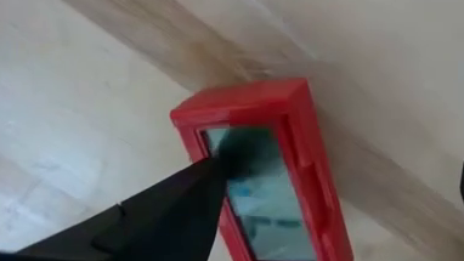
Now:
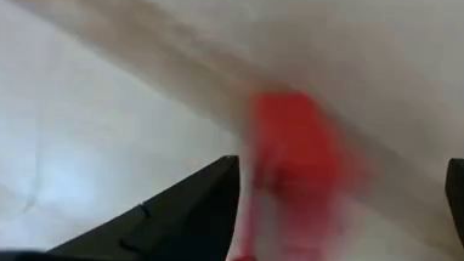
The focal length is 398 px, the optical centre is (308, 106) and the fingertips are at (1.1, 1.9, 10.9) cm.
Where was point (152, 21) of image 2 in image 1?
[222, 52]
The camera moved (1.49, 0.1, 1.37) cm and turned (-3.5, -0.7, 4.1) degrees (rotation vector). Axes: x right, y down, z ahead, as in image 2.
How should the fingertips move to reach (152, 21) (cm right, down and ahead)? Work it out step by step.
Same point in image 1: (222, 52)
Lens distortion: small
Without the rotation = (222, 52) rotated by (3.5, 0.7, -4.1) degrees = (222, 33)
Parallax in x = 222 - 152 = 70 px
Pixels from centre = 222 - 308 = -86 px
Depth = (focal length * move right - pixels from centre * move ahead) / parallax = (398 * 1.49 - (-86) * 1.37) / 70 = (593.02 - (-117.82)) / 70 = 710.84 / 70 = 10.2 cm
Right of the camera = (x - centre x) * depth / focal length = (152 - 308) * 10.2 / 398 = -4.0 cm
Down from the camera = (y - centre y) * depth / focal length = (21 - 106) * 10.2 / 398 = -2.2 cm
Offset = (right, down, depth) - fingertips = (-4.0, -2.2, 10.2) - (1.1, 1.9, 10.9) = (-5.1, -4.1, -0.7) cm
If I closed now, would that point be between the fingertips? no
